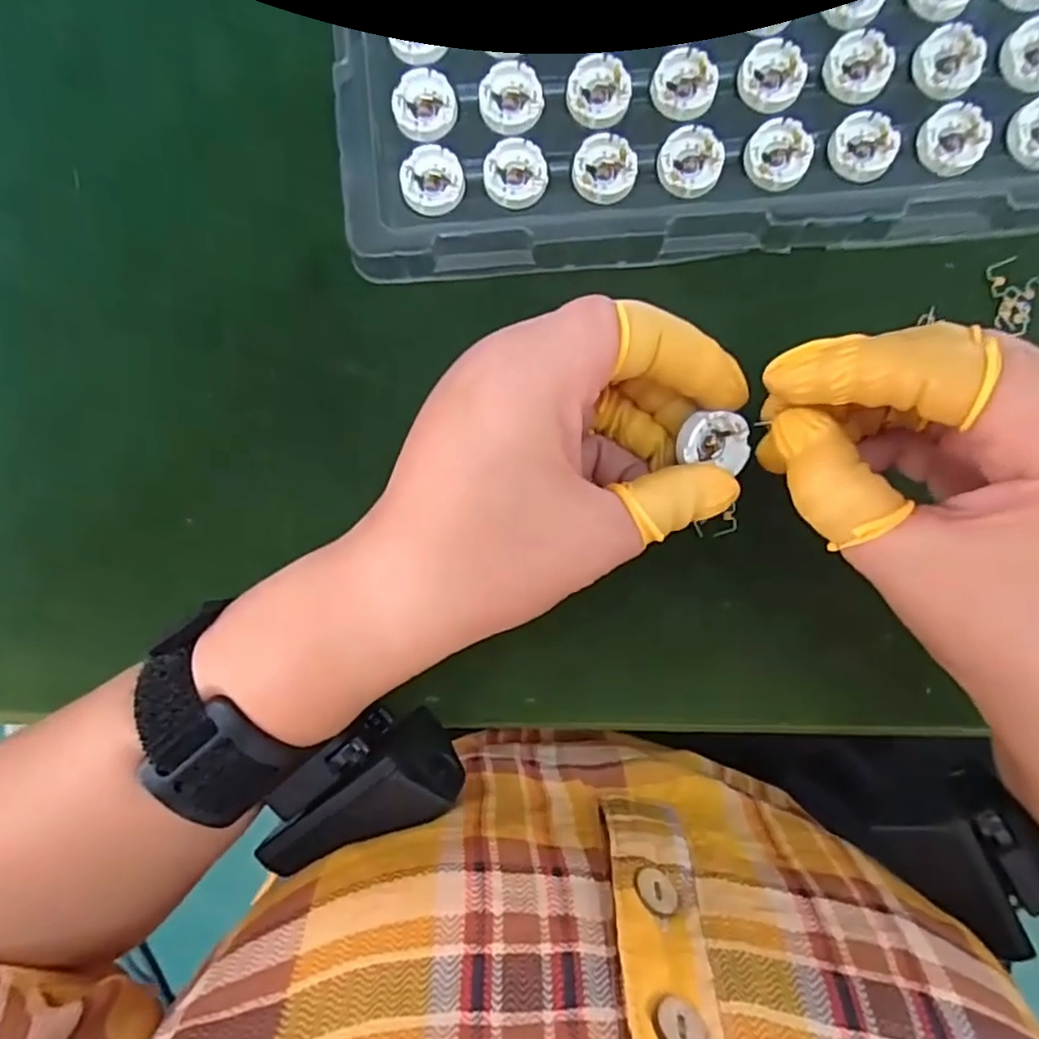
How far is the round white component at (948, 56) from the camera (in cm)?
23.5
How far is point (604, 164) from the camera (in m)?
0.236
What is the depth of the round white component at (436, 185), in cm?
23.8
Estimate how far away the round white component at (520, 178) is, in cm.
24.0
